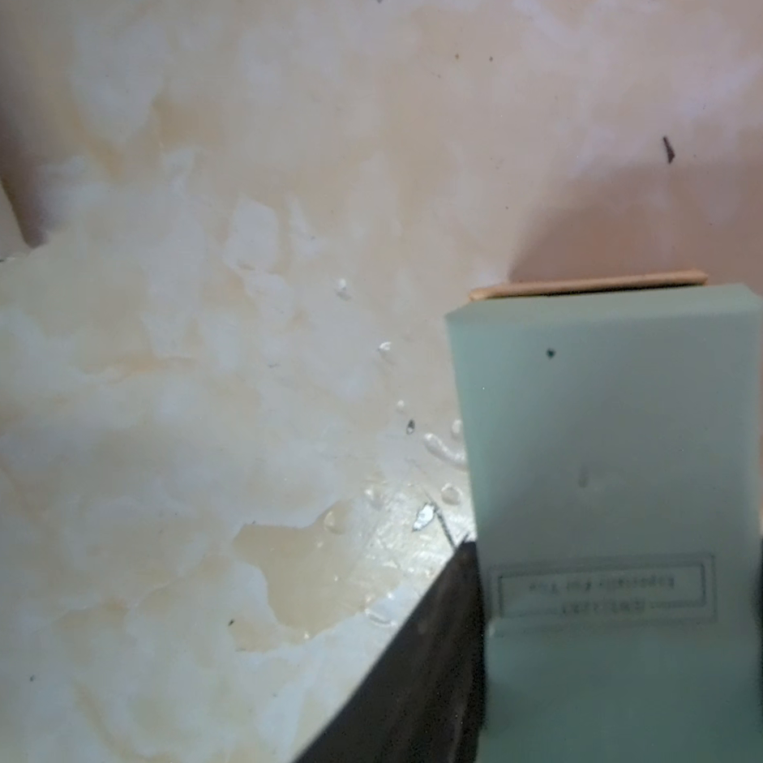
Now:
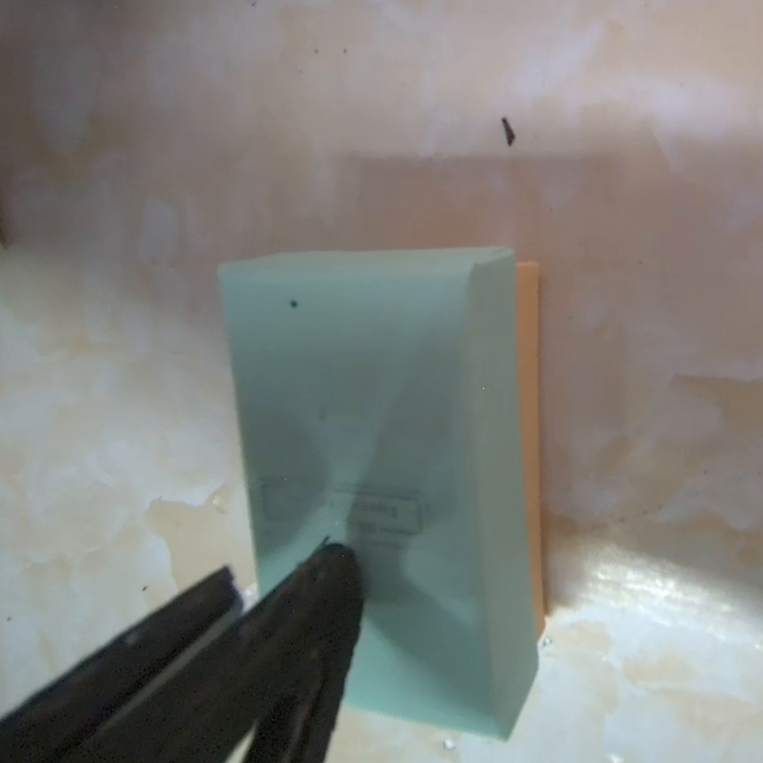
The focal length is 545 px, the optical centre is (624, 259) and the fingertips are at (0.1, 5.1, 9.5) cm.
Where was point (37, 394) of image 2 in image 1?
[76, 418]
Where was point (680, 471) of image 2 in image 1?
out of view
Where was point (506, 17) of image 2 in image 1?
[667, 42]
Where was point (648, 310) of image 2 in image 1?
out of view
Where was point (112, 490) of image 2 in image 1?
[186, 519]
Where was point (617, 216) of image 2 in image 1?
out of view
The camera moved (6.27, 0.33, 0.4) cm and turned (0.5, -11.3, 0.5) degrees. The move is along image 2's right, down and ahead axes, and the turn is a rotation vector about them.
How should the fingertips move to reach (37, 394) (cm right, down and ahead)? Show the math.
Match in image 1: (76, 418)
Lens distortion: small
With the camera's turn undone = (76, 418) rotated by (-0.5, 11.3, -0.5) degrees = (259, 402)
Parallax in x = 259 - 37 = 222 px
Pixels from centre = 259 - 624 = -365 px
Depth = (focal length × move right - pixels from centre × move ahead) / parallax = (545 × 6.27 - (-365) × 0.4) / 222 = (3417.15 - (-146)) / 222 = 3563.15 / 222 = 16.1 cm
Right of the camera ≈ -17.4 cm
Down from the camera ≈ 3.8 cm
Offset = (right, down, depth) - fingertips = (-17.4, 3.8, 16.1) - (0.1, 5.1, 9.5) = (-17.5, -1.3, 6.6) cm
Between the fingers? no
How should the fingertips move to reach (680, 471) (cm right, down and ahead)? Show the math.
Match in image 1: out of view, so can't triangulate
Estimated depth ≈ 11.5 cm
Right of the camera ≈ 1.2 cm
Down from the camera ≈ 4.2 cm
Offset = (right, down, depth) - fingertips = (1.2, 4.2, 11.5) - (0.1, 5.1, 9.5) = (1.1, -0.9, 2.0) cm
Between the fingers? no
